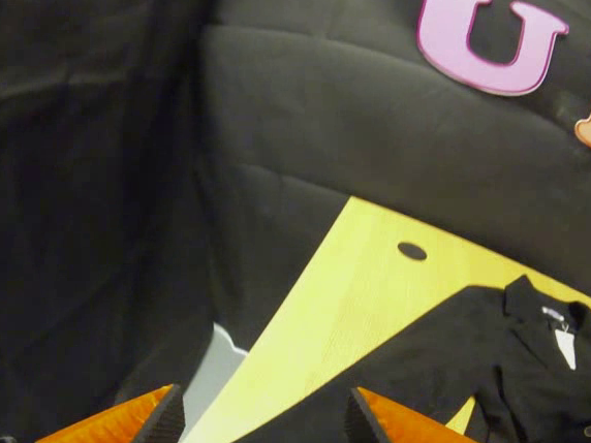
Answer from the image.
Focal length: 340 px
Report the point-to-point distance between the wooden table near (354, 287) and pixel (189, 327).
A) 23.2 inches
B) 48.4 inches
C) 33.5 inches
A)
What depth does the camera see pixel (189, 327) at?
A) 14.5 inches
B) 31.0 inches
B)
Need to know if the black garment near (540, 370) is further from the camera than the wooden table near (354, 287).
A) Yes
B) No
B)
Pixel (209, 199) is it farther from camera than pixel (535, 194)?
A) No
B) Yes
B)
Does pixel (411, 425) sit beyond the 2 inches mark from the camera?
A) No
B) Yes
B)
